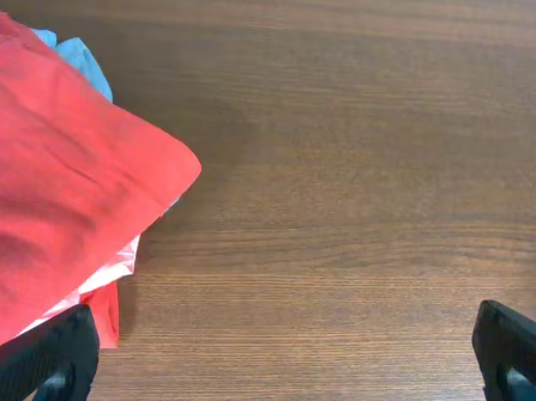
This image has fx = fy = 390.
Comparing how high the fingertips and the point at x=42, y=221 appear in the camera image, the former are lower.
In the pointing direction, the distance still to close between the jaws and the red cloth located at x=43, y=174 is 14.0cm.
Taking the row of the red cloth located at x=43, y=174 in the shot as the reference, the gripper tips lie below it.
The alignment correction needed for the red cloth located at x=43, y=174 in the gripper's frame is 14.6cm left and 2.3cm down.
